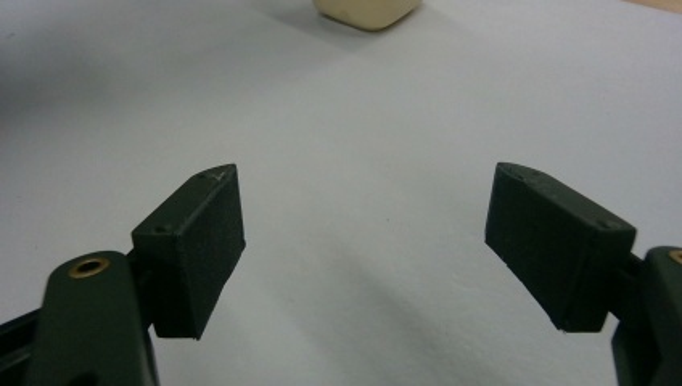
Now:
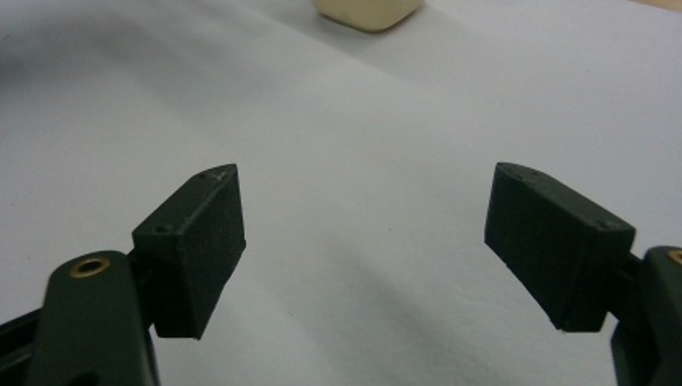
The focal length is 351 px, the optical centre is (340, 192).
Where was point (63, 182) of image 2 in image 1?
[65, 177]
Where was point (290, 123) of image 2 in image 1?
[289, 119]
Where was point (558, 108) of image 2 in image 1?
[554, 106]
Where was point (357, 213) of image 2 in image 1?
[355, 207]
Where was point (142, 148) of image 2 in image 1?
[143, 144]
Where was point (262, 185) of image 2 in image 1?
[262, 181]
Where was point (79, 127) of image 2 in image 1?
[81, 124]
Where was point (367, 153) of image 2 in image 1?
[365, 149]
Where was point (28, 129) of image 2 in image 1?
[30, 125]
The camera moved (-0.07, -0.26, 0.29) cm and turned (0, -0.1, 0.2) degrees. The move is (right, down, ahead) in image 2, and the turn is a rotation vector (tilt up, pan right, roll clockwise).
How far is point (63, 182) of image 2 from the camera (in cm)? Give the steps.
Same point in image 1: (65, 177)
Lens distortion: small
With the camera's turn undone = (65, 177) rotated by (0, 0.1, -0.2) degrees = (66, 178)
Parallax in y = 178 − 182 = -4 px, too small to triangulate
Estimated depth ≈ 20.2 cm
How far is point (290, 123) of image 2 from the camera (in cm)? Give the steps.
Same point in image 1: (289, 119)
Lens distortion: small
With the camera's turn undone = (289, 119) rotated by (0, 0.1, -0.2) degrees = (289, 119)
Parallax in y = 119 − 123 = -4 px, too small to triangulate
Estimated depth ≈ 22.2 cm
